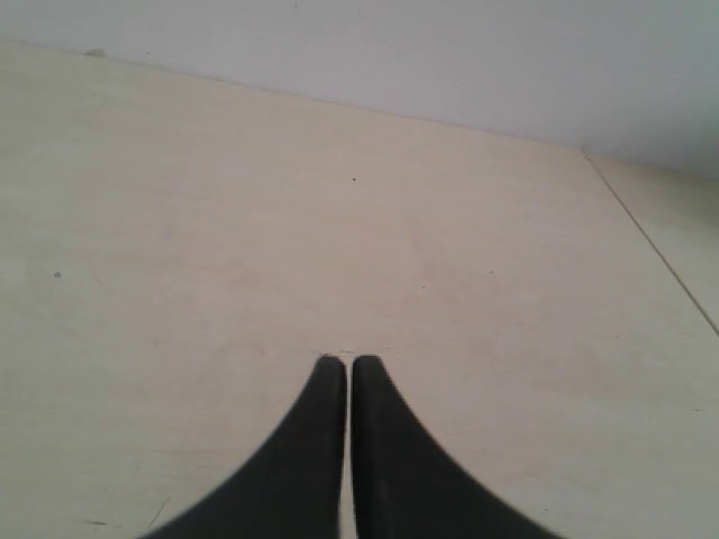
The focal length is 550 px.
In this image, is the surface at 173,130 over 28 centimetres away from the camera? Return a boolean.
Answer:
True
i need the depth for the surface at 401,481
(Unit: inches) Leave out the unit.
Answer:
2.8
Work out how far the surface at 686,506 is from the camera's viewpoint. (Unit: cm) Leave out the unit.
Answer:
30.8
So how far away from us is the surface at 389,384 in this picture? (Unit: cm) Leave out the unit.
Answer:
10.0
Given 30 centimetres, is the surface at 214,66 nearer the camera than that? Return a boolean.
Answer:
False
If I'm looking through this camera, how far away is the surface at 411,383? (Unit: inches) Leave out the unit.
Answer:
13.2
